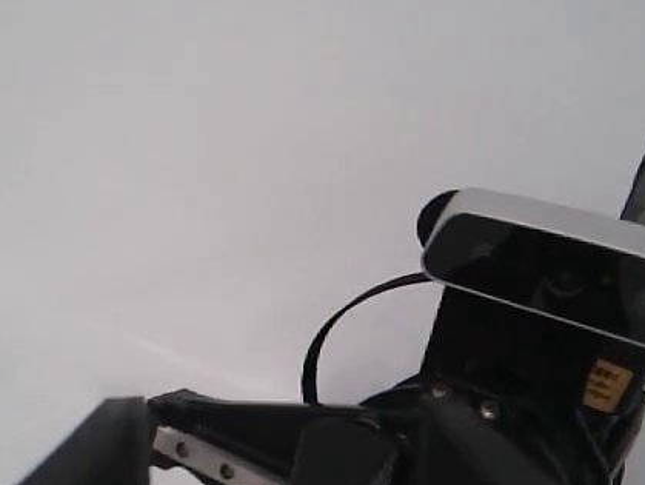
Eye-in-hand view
Question: Please determine how far apart the point at [368, 202] and the point at [288, 288] are.
1. 11.8 centimetres
2. 2.8 centimetres
3. 24.4 centimetres
4. 5.7 centimetres
Answer: 1. 11.8 centimetres

Question: What's the z-distance of the point at [280, 77] from the camera?
1. 68.5 centimetres
2. 36.2 centimetres
Answer: 1. 68.5 centimetres

Question: What distance is the point at [327, 237] from the camera at?
1. 418.0 centimetres
2. 130.3 centimetres
3. 233.4 centimetres
4. 72.8 centimetres
Answer: 4. 72.8 centimetres

Question: distance from camera to the point at [370, 14]?
1. 66.1 centimetres
2. 96.4 centimetres
3. 45.4 centimetres
4. 31.1 centimetres
Answer: 1. 66.1 centimetres

Question: Camera distance of the point at [497, 453]?
1. 9.7 centimetres
2. 4.5 centimetres
Answer: 1. 9.7 centimetres

Question: Work out how far the point at [422, 314] is from the camera's viewpoint.
1. 50.3 centimetres
2. 74.7 centimetres
Answer: 2. 74.7 centimetres

